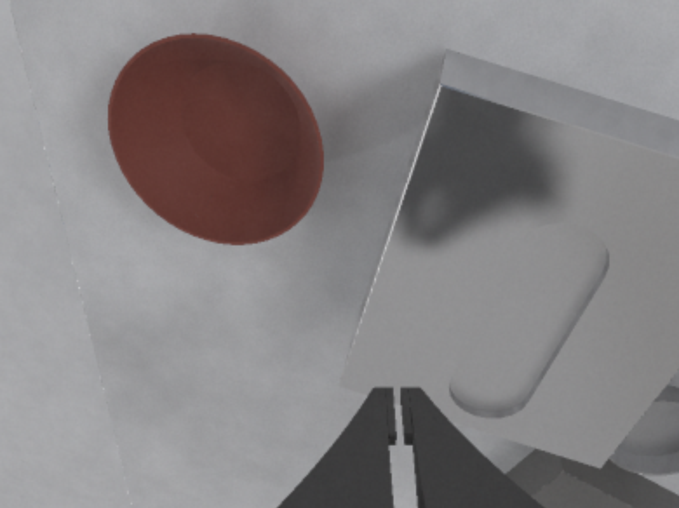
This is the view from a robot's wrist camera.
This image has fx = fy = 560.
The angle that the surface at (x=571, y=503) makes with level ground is 0°.
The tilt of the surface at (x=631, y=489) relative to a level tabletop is 90°.
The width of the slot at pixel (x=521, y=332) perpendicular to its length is 3cm.
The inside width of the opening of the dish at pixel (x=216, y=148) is 8cm.
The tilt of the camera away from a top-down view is 35°.
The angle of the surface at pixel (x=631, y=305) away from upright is 90°.
